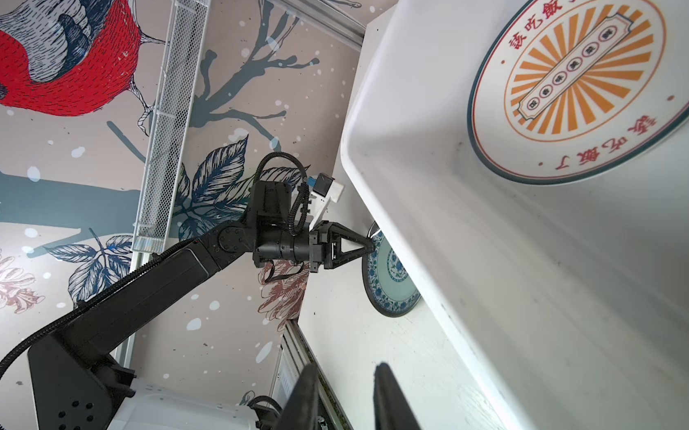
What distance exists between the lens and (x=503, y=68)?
293 millimetres

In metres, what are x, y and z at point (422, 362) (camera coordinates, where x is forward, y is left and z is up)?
(0.350, -0.101, -0.176)

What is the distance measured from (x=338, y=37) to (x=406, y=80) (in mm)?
475

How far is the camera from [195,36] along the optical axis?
20.59 inches

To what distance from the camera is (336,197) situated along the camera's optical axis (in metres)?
0.45

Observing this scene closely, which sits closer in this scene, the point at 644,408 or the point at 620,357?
the point at 644,408

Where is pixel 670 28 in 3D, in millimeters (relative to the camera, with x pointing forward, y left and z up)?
(191, -224, 120)

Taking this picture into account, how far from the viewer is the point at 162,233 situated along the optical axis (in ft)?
1.86

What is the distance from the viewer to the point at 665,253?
18.6 cm

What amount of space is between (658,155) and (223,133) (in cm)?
66.4

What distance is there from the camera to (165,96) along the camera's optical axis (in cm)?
52.8

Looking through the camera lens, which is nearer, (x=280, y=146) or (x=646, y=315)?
(x=646, y=315)

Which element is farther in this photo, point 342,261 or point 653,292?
point 342,261

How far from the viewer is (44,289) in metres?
0.54

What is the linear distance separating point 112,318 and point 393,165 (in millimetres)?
395

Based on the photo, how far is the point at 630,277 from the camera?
0.652 feet

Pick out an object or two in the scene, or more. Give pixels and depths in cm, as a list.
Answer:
- orange-sunburst plate (579, 79): 23.2 cm

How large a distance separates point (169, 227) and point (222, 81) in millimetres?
309
